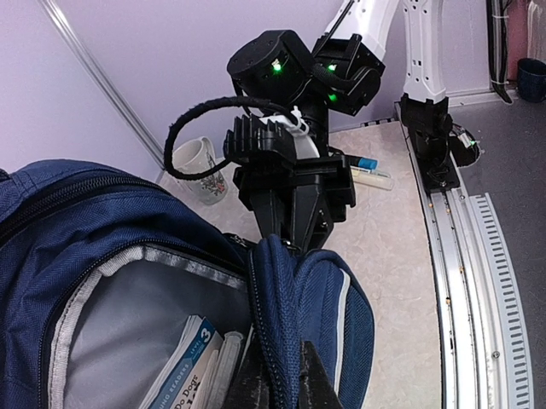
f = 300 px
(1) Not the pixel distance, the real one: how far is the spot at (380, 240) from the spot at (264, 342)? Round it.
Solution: 44 centimeters
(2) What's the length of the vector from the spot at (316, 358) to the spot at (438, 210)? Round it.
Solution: 48 centimeters
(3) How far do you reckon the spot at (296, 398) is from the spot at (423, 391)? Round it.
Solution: 37 centimeters
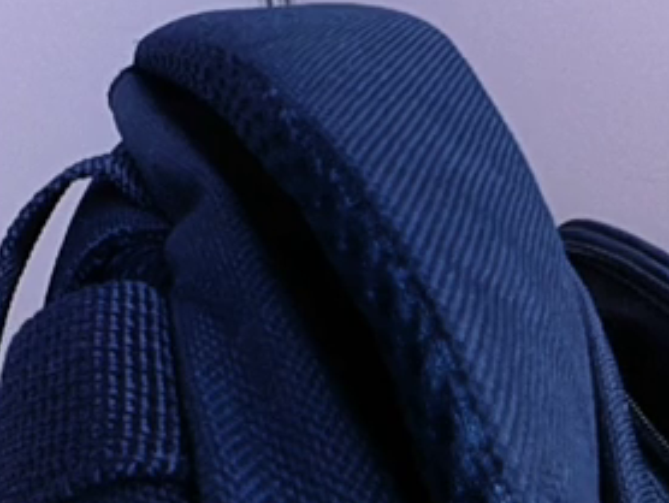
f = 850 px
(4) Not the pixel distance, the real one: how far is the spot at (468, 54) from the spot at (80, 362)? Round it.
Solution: 81 centimeters
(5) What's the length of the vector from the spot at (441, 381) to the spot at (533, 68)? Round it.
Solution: 80 centimeters
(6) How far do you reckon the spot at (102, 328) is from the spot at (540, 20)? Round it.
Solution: 78 centimeters
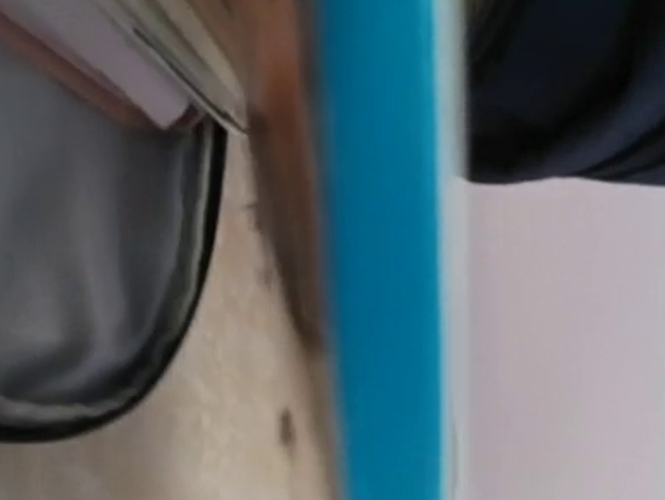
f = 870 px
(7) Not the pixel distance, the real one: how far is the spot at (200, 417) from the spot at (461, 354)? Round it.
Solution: 34 centimeters
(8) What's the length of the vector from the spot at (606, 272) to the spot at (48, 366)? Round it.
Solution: 45 centimeters
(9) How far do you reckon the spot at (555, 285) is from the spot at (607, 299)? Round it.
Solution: 4 centimeters
